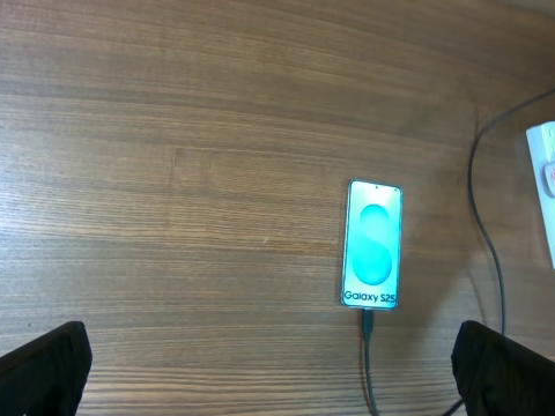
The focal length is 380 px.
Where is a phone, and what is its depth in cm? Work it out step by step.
Location: (370, 283)
Edges: (369, 308), (375, 183)
Apparent size = √((375 − 369)² + (308 − 183)²) = 125 px
Actual size ≈ 14.5 cm
Distance from the camera = focal length × actual size ÷ apparent size = 380 × 14.5 ÷ 125 = 44.1 cm
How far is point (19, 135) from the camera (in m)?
0.36
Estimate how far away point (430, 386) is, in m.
0.44
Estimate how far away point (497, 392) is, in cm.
7.9
